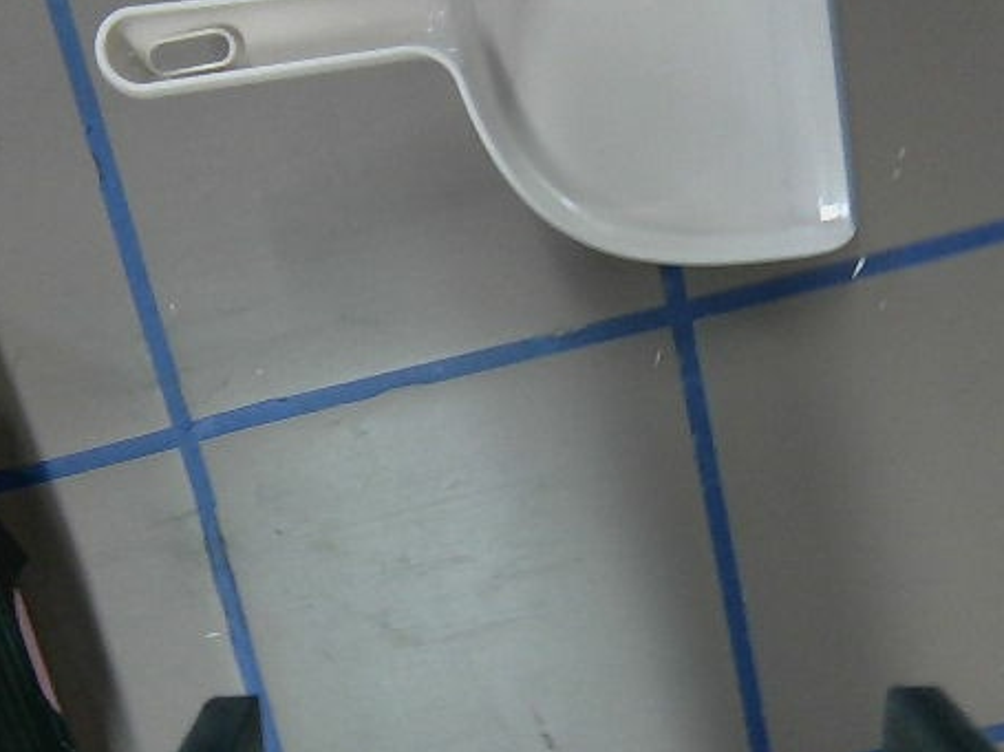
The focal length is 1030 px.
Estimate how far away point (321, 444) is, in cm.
48.5
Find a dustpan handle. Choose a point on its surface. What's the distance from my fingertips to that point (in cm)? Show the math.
Where the fingertips would meet: at (572, 699), depth ≈ 15.9 cm
Dustpan handle: at (188, 45), depth ≈ 37.4 cm
Forward = object depth − fingertip depth = 37.4 − 15.9 = 21.5 cm
Right of the fingertips ≈ -12.4 cm
Down from the fingertips ≈ -18.5 cm
Straight-line distance = √(forward² + right² + down²) = √(21.5² + (-12.4)² + (-18.5)²) = 31.0 cm
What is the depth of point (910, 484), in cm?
48.1
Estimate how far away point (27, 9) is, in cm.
45.0
